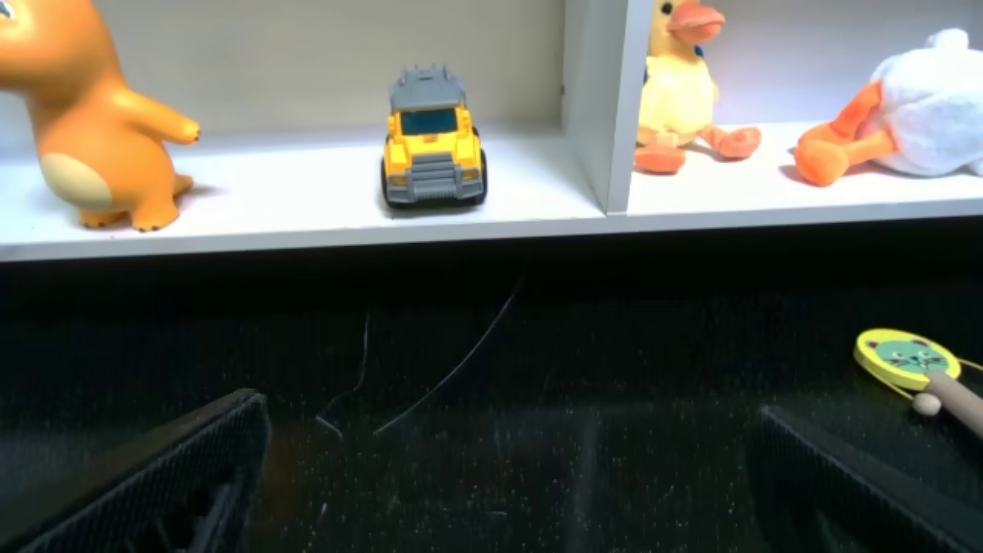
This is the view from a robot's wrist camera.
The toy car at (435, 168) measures 5 cm across.
